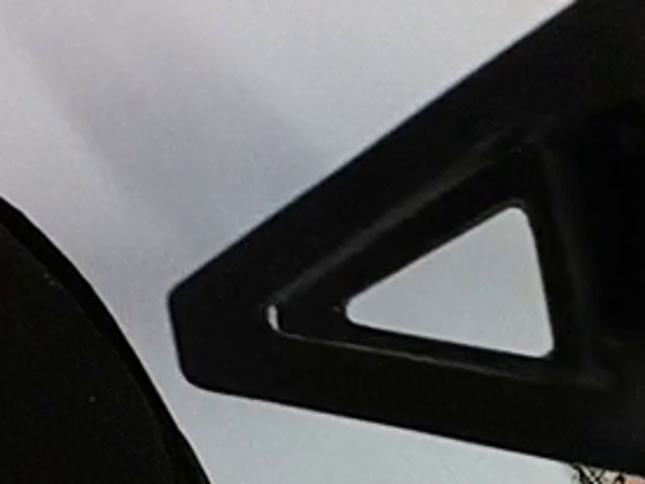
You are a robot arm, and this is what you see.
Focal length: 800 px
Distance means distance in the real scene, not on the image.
1. How far is the point at (295, 171) from the point at (643, 314)? Tell me briefly.
Somewhere around 28.6 cm.
2. distance camera the point at (643, 314)
Answer in a sentence.
It's roughly 10.0 cm from the lens.
3. In the actual world, the point at (237, 471) is how far from the point at (379, 372)? Answer in a sentence.
They're about 20.8 cm apart.
4. I want the one farther from the camera, the point at (295, 171) or the point at (379, 372). Answer in a sentence.
The point at (295, 171), it's more distant.
5. Compare the depth of the point at (1, 8) and the point at (237, 471); which is closer to the camera? Answer in a sentence.
The point at (237, 471) sits closer.
6. Do you think the point at (501, 429) or the point at (440, 328) is closer to the camera? Tell me briefly.
Closer: the point at (501, 429)
7. Give the 3D distance separating the point at (501, 429) and the point at (440, 328). Tell me briefly.
Best guess: 25.7 cm.
